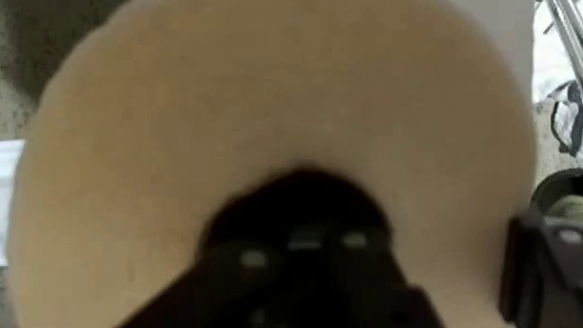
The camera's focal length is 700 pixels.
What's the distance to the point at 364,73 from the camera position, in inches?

About 5.1 inches from the camera.

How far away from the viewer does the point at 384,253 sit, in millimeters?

It's 124 millimeters away.

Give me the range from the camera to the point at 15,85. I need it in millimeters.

Roughly 726 millimeters.

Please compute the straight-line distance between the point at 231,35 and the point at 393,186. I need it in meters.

Somewhere around 0.044 meters.

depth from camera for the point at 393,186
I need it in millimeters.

Close to 140 millimeters.

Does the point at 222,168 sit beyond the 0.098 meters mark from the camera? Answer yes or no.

Yes.

